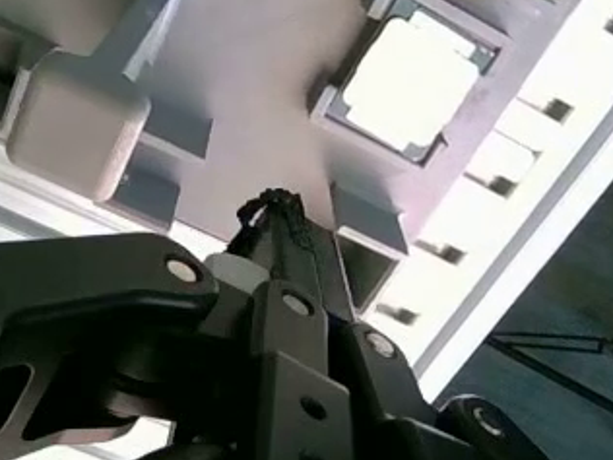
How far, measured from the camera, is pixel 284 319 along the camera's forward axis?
0.118 meters

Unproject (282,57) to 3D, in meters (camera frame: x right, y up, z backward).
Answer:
(-0.011, 0.070, -0.324)

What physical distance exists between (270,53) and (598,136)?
150 mm

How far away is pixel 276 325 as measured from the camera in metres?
0.115

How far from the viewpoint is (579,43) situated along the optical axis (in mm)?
334

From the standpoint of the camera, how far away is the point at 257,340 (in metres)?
0.110

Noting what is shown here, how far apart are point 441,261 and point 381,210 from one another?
0.156 ft

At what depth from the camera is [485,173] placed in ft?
1.179

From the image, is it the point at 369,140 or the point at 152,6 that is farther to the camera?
the point at 369,140

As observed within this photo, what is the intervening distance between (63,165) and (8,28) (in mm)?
147

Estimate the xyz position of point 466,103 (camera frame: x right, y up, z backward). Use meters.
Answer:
(0.066, 0.052, -0.335)

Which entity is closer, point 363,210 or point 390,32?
point 390,32

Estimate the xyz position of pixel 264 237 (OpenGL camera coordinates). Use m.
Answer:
(-0.009, -0.002, -0.158)

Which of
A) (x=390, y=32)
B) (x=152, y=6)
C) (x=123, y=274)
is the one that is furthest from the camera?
(x=390, y=32)

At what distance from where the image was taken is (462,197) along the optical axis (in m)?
0.363

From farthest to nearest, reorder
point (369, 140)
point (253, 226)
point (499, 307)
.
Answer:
1. point (499, 307)
2. point (369, 140)
3. point (253, 226)

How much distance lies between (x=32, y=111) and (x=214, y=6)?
14.5 centimetres

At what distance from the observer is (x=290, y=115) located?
33.5 cm

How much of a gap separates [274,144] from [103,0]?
0.092 metres

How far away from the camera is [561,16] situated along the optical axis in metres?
0.322

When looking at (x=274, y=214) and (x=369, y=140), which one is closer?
(x=274, y=214)

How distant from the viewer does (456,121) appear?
0.337 meters

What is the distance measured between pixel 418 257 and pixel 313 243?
22.3 cm
